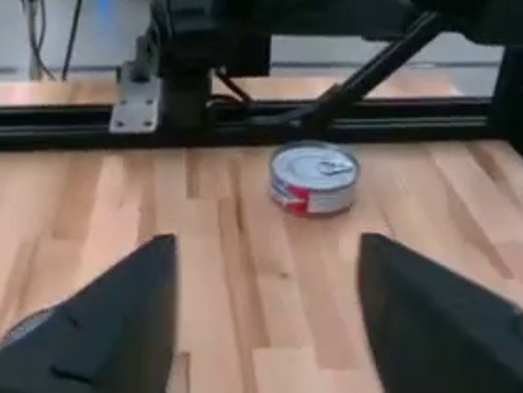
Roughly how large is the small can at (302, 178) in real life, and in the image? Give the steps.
True size ≈ 7.7 cm
Opposite edges: (272, 178), (356, 178)
Size in the image = 356 − 272 = 84 px
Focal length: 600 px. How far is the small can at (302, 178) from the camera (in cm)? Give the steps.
Distance = focal length × true size / size in the image = 600 × 7.7 / 84 = 55.0 cm
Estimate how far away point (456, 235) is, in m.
0.53
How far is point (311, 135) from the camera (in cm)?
66.0
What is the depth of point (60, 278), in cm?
48.4
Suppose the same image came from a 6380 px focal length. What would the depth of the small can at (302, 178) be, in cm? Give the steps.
Distance = focal length × true size / size in the image = 6380 × 7.7 / 84 = 584.8 cm
